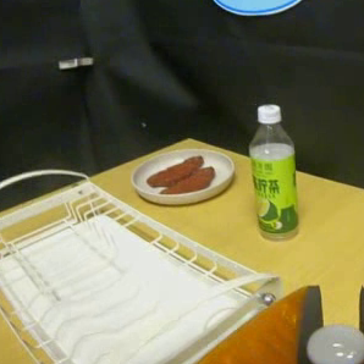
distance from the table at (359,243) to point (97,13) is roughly 95.4 cm
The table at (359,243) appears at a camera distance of 50.5 cm.
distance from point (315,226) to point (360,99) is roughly 26.6 cm
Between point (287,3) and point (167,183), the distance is 43.2 cm.
